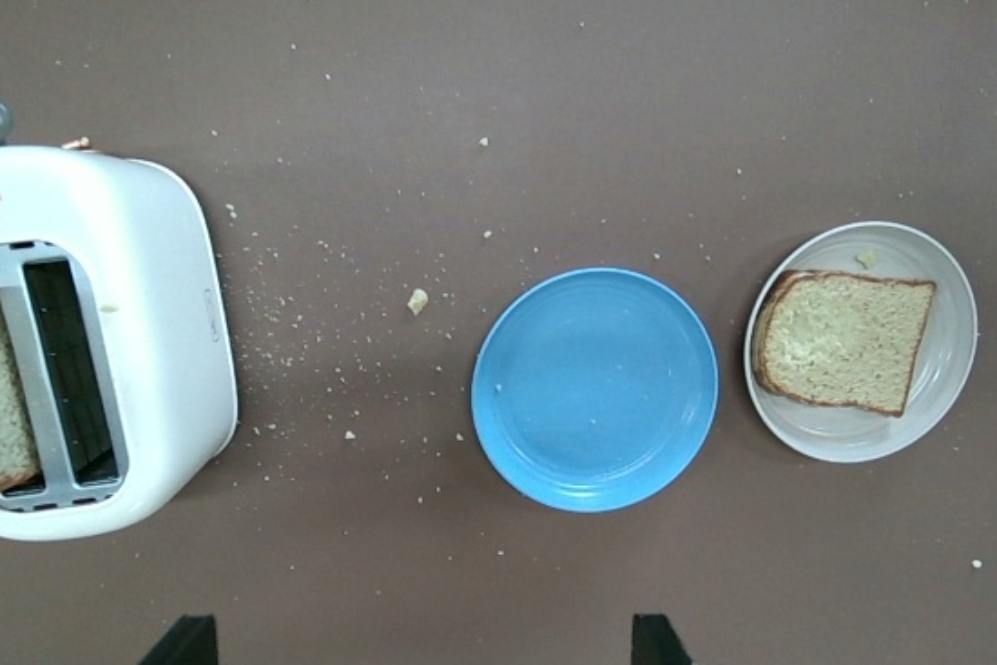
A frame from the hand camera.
**Question:** The bread slice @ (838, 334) vs the blue plate @ (597, 375): which is smaller in real life?
**Answer:** bread slice

**Question:** Relative position in the image: is the toaster right or left of the blue plate @ (597, 375)?
**Answer:** left

**Question:** Does the blue plate @ (597, 375) need to move down or up in the image so that it reaches the toaster?
**Answer:** up

**Question:** The bread slice is where the blue plate @ (597, 375) has to end up. Which way does it move, left or right?
**Answer:** right

